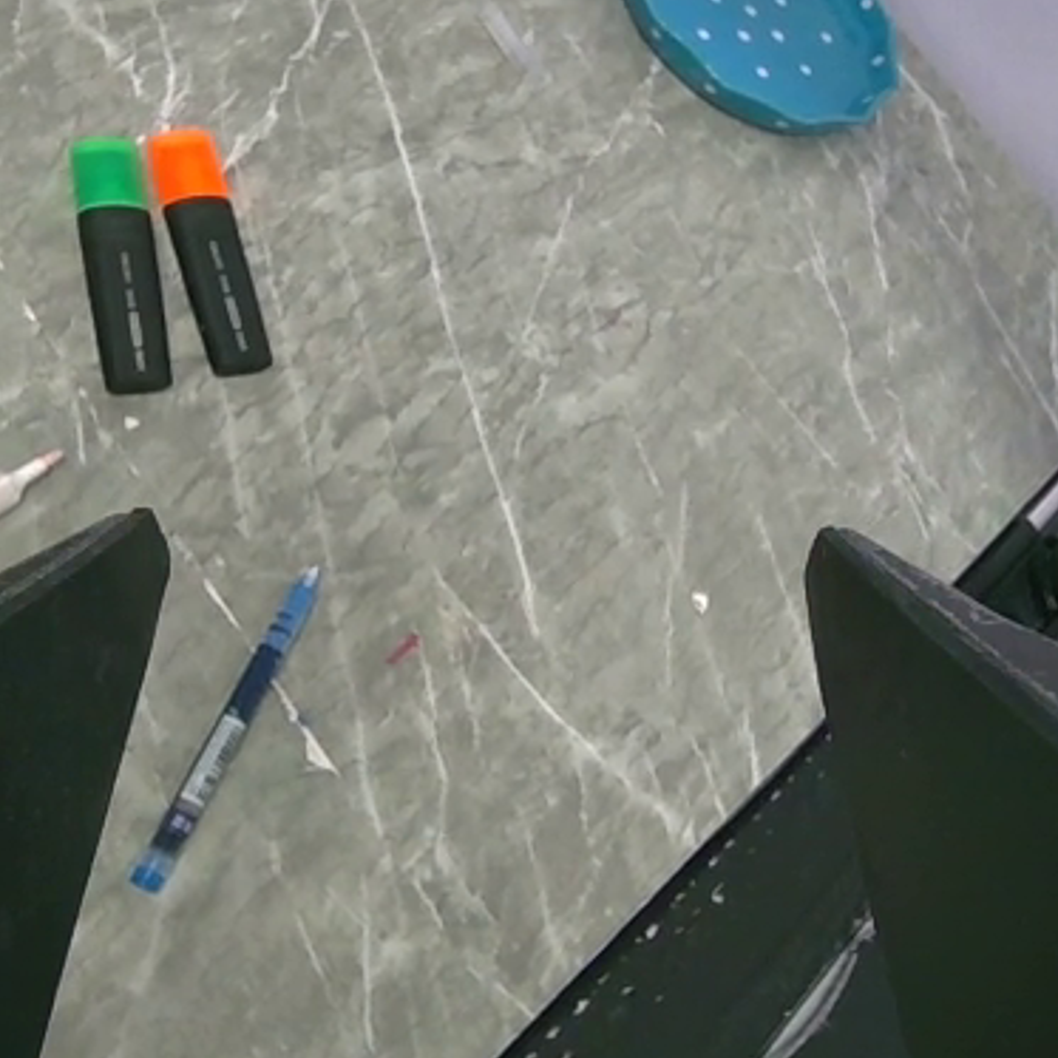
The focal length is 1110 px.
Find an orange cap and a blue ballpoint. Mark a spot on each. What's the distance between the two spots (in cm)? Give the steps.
Orange cap: pixel (182, 154), depth ≈ 44.7 cm
Blue ballpoint: pixel (222, 747), depth ≈ 36.5 cm
Difference across the image ≈ 21.8 cm
Depth difference = 44.7 − 36.5 = 8.2 cm
Total distance = √(difference across the image² + depth difference²) = √(21.8² + 8.2²) = 23.3 cm
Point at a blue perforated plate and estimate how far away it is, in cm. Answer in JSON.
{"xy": [755, 9], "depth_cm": 66.8}
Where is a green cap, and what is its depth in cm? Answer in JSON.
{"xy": [109, 165], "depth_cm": 43.0}
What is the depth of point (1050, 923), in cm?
8.0
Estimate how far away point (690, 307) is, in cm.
55.2
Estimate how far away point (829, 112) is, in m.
0.654
